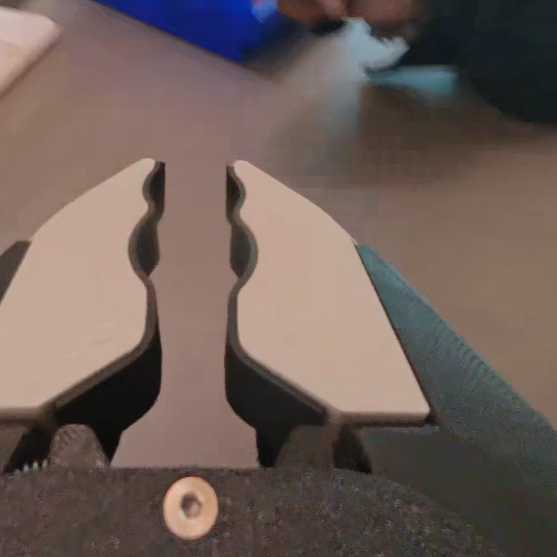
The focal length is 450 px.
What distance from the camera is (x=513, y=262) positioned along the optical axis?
0.987 ft

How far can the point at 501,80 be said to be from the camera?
1.153ft

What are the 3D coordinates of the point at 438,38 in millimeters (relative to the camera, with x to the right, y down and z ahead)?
(113, -177, 323)

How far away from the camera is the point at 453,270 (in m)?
0.292

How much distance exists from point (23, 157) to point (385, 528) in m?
0.323

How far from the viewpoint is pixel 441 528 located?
0.057 m

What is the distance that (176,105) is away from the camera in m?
0.333

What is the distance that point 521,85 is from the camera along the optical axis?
0.349 m

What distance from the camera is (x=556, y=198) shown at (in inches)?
13.05

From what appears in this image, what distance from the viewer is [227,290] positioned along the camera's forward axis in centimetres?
26.3

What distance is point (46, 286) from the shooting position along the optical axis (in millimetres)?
77

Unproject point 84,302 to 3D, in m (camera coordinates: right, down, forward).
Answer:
(-0.035, 0.004, 0.076)

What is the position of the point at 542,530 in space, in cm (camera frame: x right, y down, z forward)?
(2.9, 2.7, 6.4)
